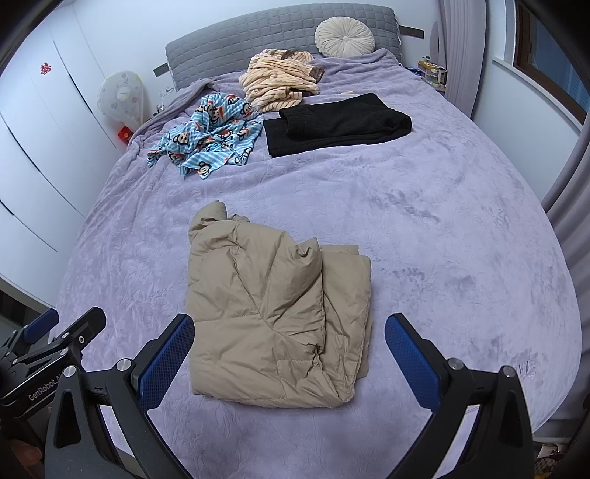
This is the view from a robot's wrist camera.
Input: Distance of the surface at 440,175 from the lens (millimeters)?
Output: 489 millimeters.
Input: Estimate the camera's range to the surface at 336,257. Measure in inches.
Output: 13.3 inches.
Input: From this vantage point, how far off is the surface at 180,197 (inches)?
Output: 24.0 inches.
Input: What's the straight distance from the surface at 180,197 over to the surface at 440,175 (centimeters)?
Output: 74.5 centimeters.
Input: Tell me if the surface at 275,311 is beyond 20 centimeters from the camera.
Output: Yes.
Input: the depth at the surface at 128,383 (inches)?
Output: 2.2 inches.
